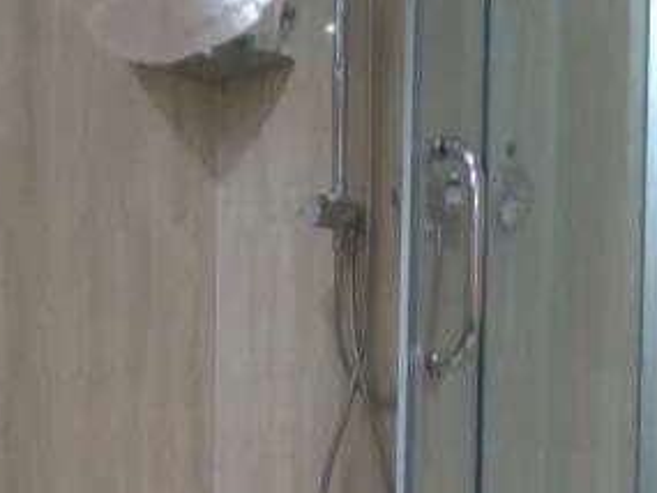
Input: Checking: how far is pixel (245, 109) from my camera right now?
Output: 1.49m
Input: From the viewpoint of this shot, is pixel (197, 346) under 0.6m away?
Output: no
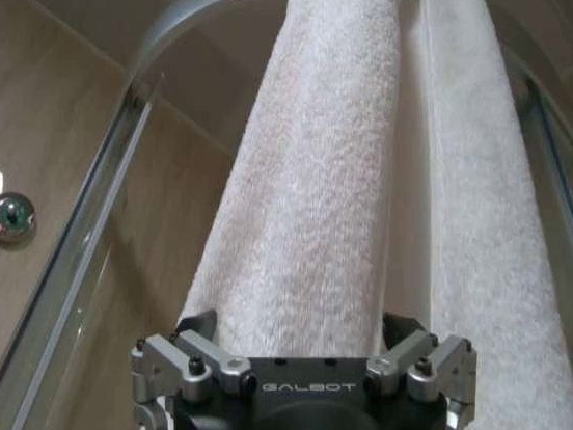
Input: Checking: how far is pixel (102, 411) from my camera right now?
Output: 0.75m
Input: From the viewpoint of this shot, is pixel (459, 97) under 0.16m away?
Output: no
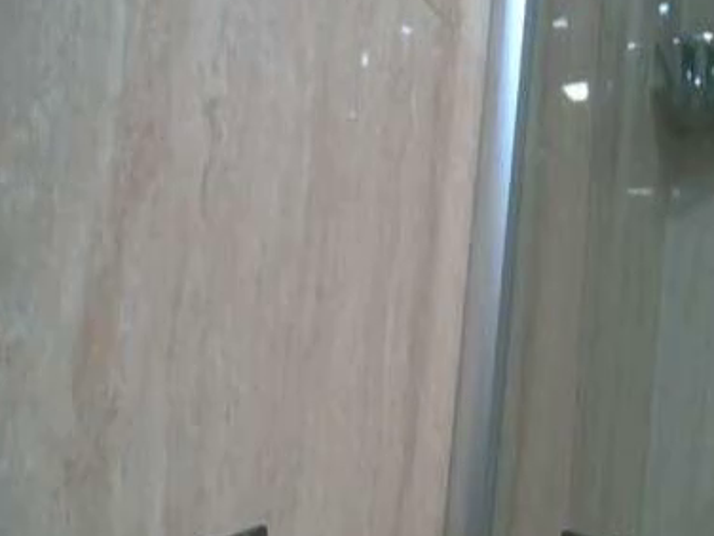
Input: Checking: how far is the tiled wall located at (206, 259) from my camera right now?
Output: 0.42m
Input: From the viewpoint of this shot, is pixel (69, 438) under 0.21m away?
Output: no
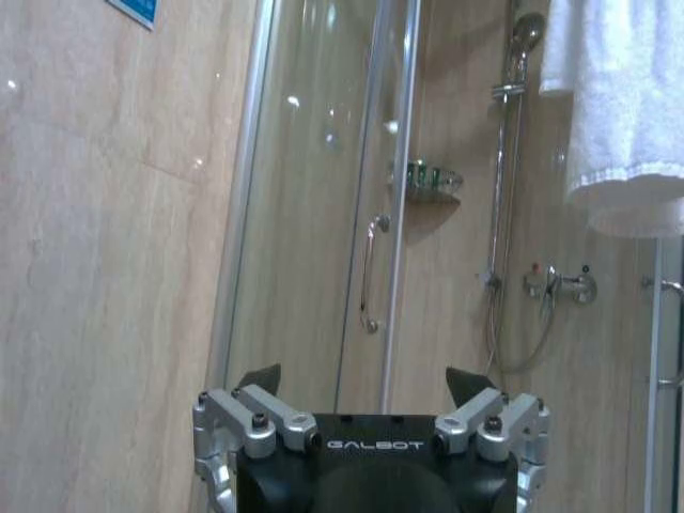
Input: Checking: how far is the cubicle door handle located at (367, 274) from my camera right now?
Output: 0.60m
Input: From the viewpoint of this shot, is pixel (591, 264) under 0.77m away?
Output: no
